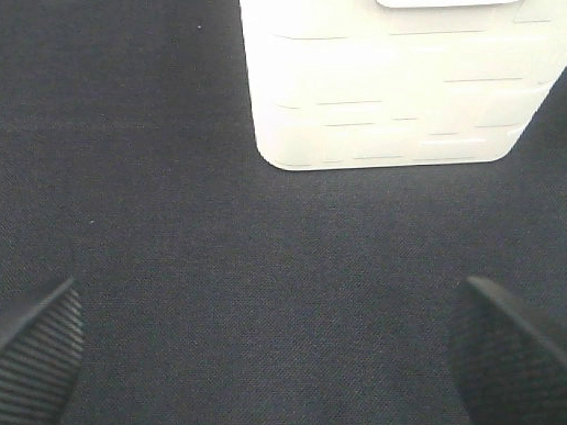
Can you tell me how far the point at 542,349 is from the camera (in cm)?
8.8

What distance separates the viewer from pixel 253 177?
442mm

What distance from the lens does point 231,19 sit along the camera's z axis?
0.557 metres

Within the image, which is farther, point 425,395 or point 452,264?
point 452,264

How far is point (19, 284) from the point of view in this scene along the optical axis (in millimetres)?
386

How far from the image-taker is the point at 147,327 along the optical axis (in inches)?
14.58

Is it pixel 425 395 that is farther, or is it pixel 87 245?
pixel 87 245

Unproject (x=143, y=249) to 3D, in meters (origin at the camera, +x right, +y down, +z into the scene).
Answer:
(-0.103, 0.027, 0.403)

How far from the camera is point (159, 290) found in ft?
1.265

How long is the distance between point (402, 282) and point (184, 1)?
0.378 m

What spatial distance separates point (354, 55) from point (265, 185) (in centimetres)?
13.8

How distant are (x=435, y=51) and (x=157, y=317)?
250 millimetres

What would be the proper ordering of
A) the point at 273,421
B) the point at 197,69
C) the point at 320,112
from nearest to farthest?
1. the point at 273,421
2. the point at 320,112
3. the point at 197,69

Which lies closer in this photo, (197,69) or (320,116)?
(320,116)

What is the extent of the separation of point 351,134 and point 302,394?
7.24 inches

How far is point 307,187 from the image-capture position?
438mm

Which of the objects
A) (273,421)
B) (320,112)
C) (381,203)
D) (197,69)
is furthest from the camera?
(197,69)

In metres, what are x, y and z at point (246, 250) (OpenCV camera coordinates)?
(-0.027, 0.028, 0.404)

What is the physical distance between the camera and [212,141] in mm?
463

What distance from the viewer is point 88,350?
0.360m

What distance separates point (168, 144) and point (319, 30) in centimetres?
19.1

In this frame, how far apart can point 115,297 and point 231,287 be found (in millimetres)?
79

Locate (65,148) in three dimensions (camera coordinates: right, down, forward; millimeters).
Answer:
(-183, -53, 455)
